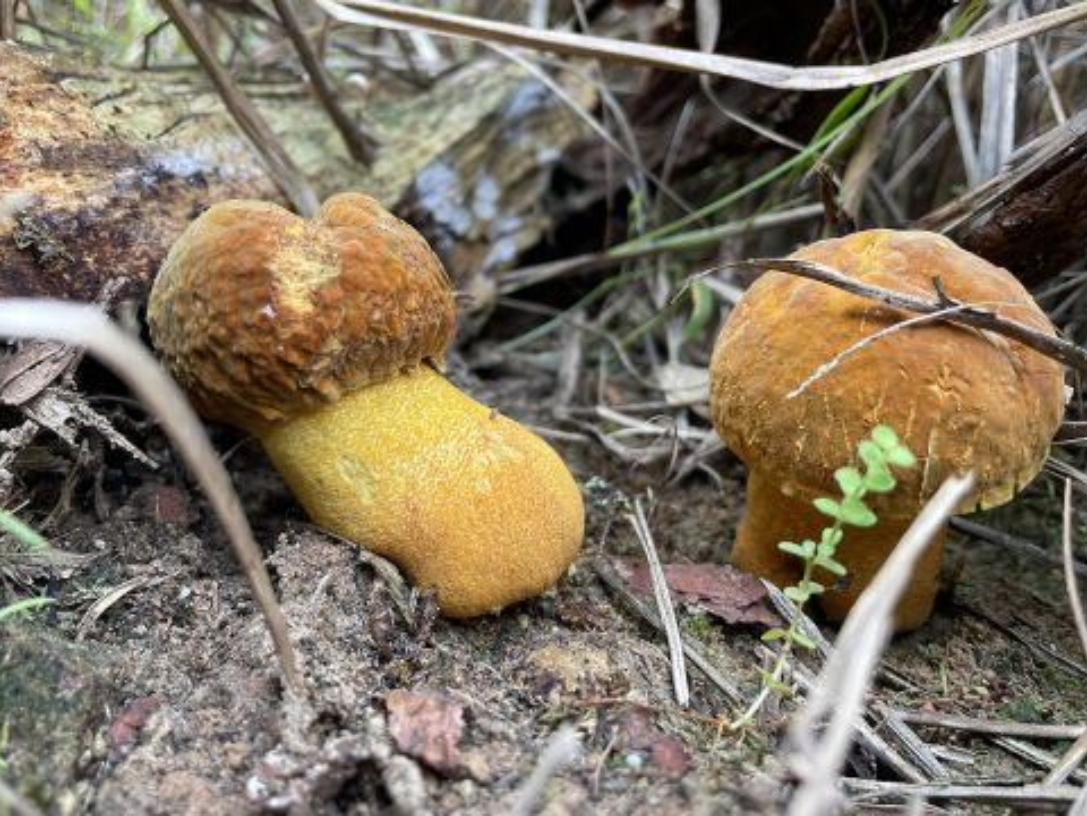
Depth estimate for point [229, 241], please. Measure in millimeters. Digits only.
182
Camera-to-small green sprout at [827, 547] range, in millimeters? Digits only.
170
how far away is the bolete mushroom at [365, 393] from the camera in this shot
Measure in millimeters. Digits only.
192
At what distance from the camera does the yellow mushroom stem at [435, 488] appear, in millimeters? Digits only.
187
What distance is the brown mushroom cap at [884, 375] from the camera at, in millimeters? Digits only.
178
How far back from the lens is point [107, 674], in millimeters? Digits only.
167
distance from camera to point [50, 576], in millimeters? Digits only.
181
